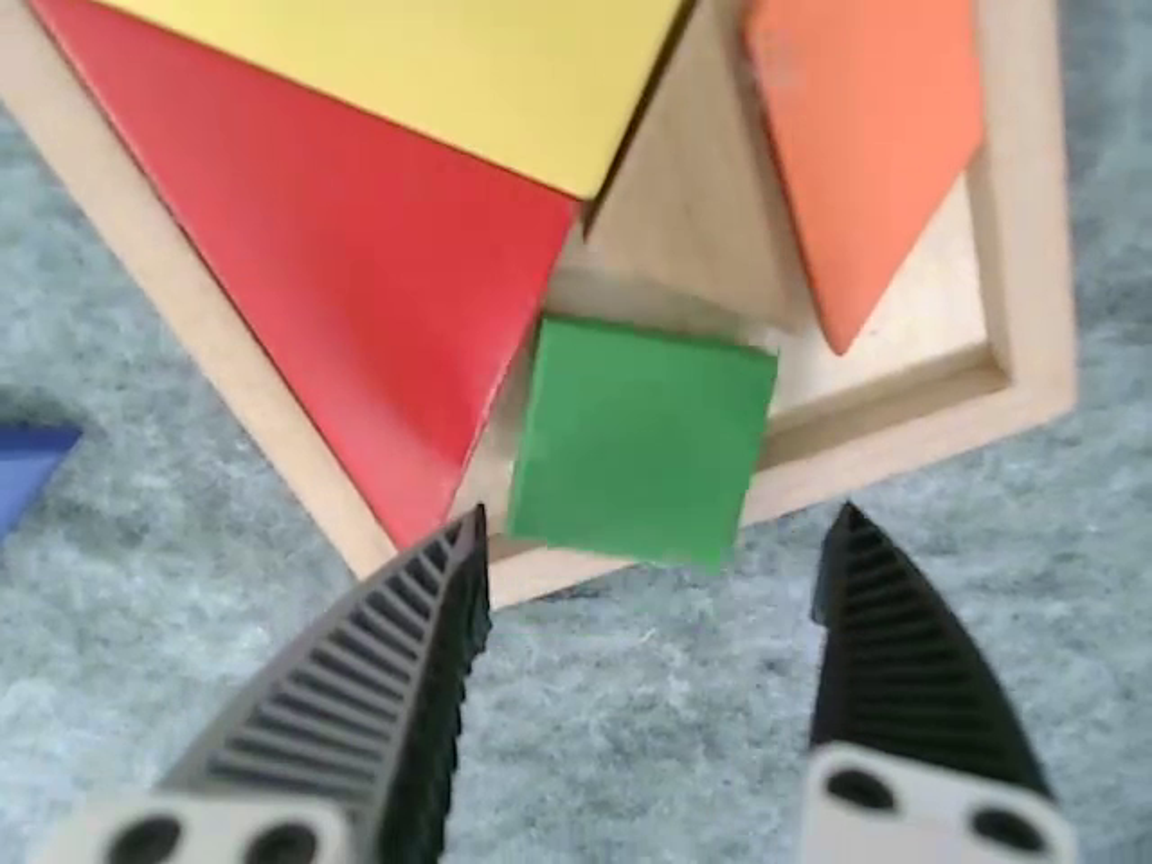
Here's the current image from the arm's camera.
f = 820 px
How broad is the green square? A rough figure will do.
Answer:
~3 cm
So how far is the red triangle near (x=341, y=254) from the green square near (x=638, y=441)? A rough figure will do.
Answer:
~5 cm
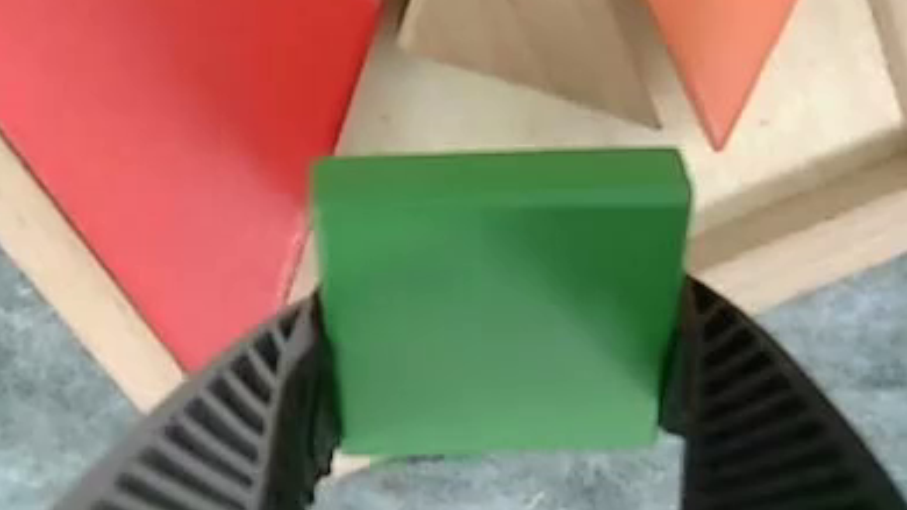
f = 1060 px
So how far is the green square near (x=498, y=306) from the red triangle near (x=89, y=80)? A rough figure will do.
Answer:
~5 cm
